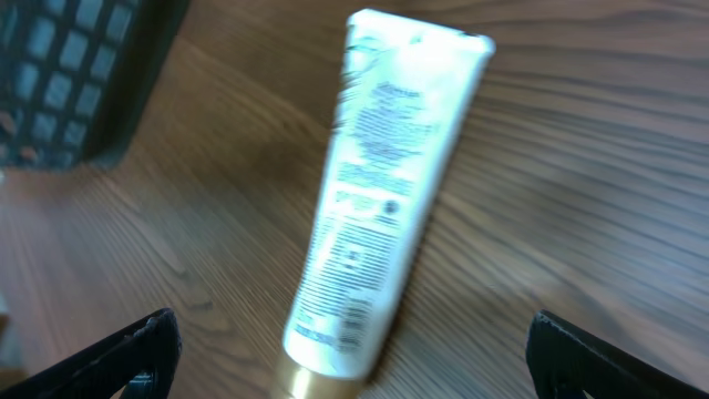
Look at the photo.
### For alignment with the white tube, how should the TCP move sideways and vertically in the tool frame, in cm?
right: 3.3 and up: 5.8

### What's the remaining forward stroke to the white tube, in cm? Number only.
13.0

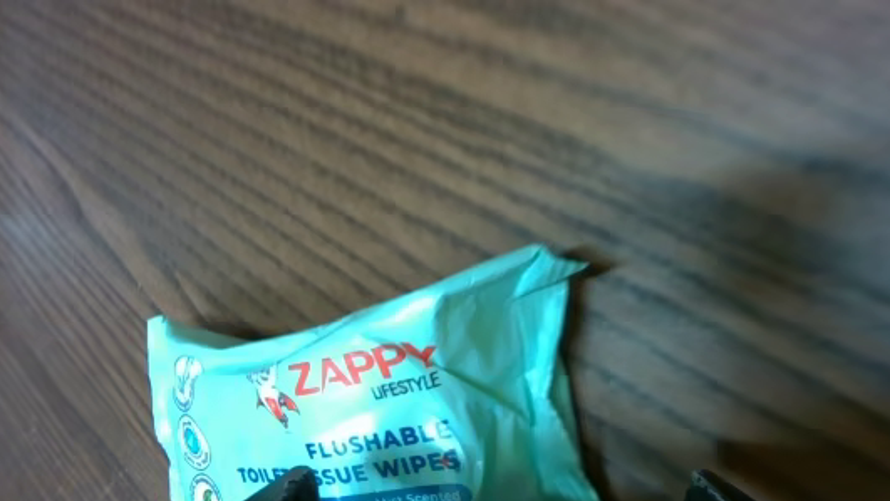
### For alignment with the green packet, how should the TCP move sideways and vertically in the tool frame, in cm?
left: 1.7 and up: 1.2

### What's the remaining forward stroke to the green packet, in cm? Number only.
1.3

